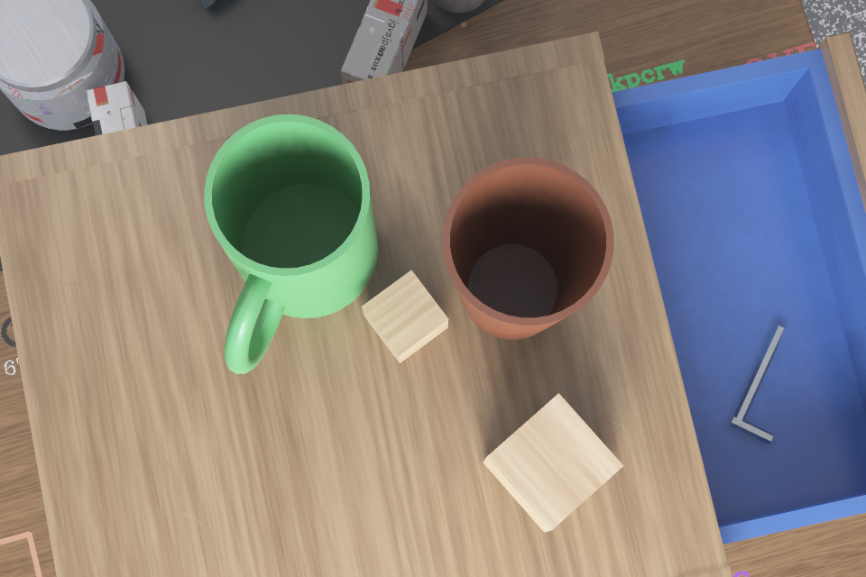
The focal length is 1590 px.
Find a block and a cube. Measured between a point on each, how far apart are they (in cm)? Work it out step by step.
Block: at (405, 316), depth ≈ 70.0 cm
Cube: at (552, 463), depth ≈ 67.6 cm
Offset in the image plane ≈ 8.8 cm
Depth offset = 70.0 − 67.6 = 2.4 cm
Straight-line distance = √(offset in the image plane² + depth offset²) = √(8.8² + 2.4²) = 9.1 cm
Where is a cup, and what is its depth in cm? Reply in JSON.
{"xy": [526, 245], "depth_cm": 72.8}
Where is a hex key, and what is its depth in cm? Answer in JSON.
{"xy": [754, 388], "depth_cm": 80.6}
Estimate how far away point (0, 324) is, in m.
1.107
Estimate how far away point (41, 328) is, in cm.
72.6
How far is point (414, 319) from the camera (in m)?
0.700
